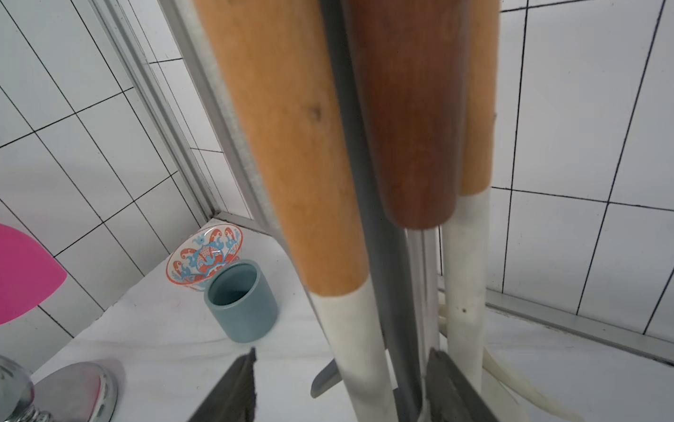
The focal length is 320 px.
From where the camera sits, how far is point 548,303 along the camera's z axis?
38.4cm

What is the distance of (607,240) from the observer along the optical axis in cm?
30.4

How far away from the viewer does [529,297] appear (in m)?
0.39

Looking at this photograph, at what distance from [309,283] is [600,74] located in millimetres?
287

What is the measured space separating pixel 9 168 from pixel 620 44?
715mm

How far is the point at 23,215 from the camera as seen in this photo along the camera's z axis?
1.563 ft

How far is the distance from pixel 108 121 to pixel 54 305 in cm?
29.7

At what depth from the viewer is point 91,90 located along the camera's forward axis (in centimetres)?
51.4

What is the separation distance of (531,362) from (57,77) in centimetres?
72.5

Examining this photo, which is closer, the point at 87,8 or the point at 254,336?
the point at 254,336

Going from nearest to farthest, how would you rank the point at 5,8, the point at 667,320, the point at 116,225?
the point at 667,320 < the point at 5,8 < the point at 116,225

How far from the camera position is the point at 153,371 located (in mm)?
429

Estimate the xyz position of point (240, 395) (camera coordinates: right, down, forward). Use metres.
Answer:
(-0.024, 0.043, 0.083)

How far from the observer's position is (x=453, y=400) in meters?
0.08

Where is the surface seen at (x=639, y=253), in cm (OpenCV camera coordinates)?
(28.1, 3.6, 29.5)

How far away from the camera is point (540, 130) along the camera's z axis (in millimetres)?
279

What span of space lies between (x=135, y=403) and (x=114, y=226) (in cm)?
30.8

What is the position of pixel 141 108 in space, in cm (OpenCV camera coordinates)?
(-36.3, -17.9, 58.0)

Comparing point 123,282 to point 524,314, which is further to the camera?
point 123,282

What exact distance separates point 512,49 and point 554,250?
0.20 meters

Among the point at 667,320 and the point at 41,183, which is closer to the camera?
the point at 667,320

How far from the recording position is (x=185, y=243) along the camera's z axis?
1.751 feet

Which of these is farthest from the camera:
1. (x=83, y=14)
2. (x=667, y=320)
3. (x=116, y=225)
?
(x=116, y=225)
